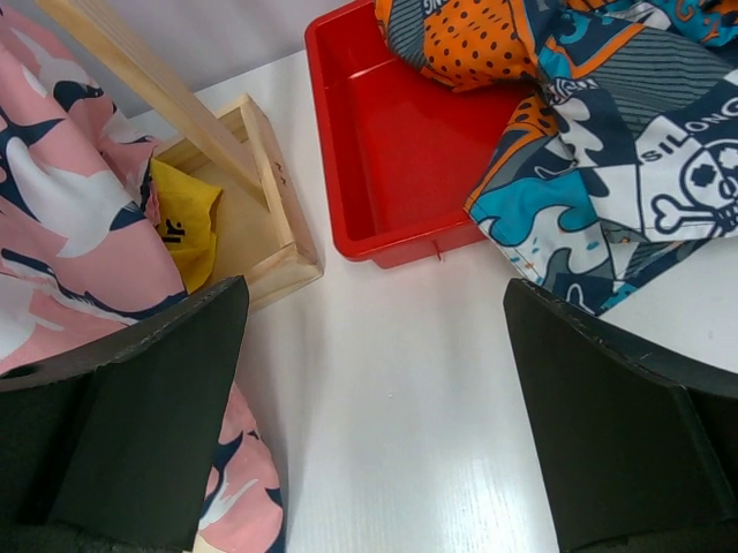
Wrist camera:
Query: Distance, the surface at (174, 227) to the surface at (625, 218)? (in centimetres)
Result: Around 47.1 cm.
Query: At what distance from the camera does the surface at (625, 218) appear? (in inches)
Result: Looks like 11.9 in.
